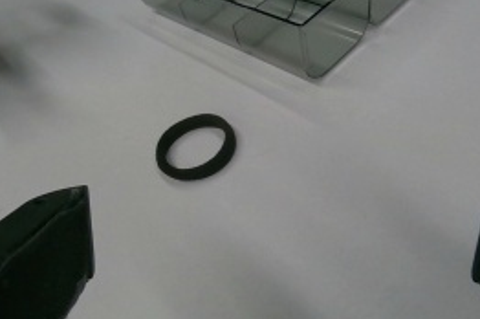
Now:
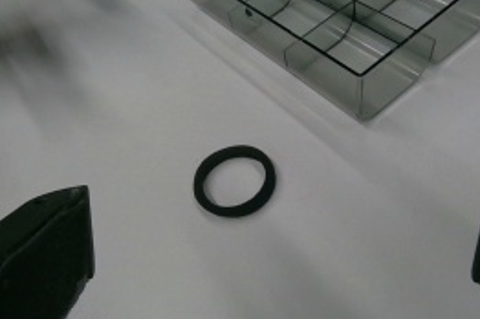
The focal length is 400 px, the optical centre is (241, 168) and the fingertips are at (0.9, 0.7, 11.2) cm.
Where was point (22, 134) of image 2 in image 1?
out of view
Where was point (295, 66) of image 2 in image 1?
[248, 43]
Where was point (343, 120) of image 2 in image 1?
[295, 82]
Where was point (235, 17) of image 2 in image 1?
[187, 10]
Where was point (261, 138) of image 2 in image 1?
[219, 108]
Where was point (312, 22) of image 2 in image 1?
[257, 2]
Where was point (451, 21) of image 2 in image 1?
out of view
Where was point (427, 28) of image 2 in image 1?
out of view
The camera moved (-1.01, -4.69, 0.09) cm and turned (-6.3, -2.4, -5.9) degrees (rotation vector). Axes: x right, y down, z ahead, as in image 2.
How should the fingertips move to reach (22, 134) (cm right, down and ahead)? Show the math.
Same point in image 1: out of view, so can't triangulate
Estimated depth: about 29.5 cm
Right of the camera = (x - centre x) * depth / focal length = (22 - 241) * 29.5 / 400 = -16.2 cm
Down from the camera = (y - centre y) * depth / focal length = (134 - 168) * 29.5 / 400 = -2.5 cm
Offset = (right, down, depth) - fingertips = (-16.2, -2.5, 29.5) - (0.9, 0.7, 11.2) = (-17.1, -3.2, 18.3) cm
Between the fingers? no
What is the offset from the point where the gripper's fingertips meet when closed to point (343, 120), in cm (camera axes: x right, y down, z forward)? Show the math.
Same point in image 1: (295, 82)
Lens distortion: small
Without the rotation = (295, 82) rotated by (6.3, 2.4, 5.9) degrees = (325, 41)
Disparity in y = 41 - 120 = -79 px
Pixels from centre = 41 - 168 = -127 px
Depth = (focal length * move down - pixels from centre * move ahead) / disparity = (400 * (-4.69) - (-127) * 0.09) / (-79) = (-1876 - (-11.43)) / (-79) = -1864.57 / (-79) = 23.6 cm
Right of the camera = (x - centre x) * depth / focal length = (343 - 241) * 23.6 / 400 = 6.0 cm
Down from the camera = (y - centre y) * depth / focal length = (120 - 168) * 23.6 / 400 = -2.8 cm
Offset = (right, down, depth) - fingertips = (6.0, -2.8, 23.6) - (0.9, 0.7, 11.2) = (5.1, -3.5, 12.4) cm
Between the fingers? no
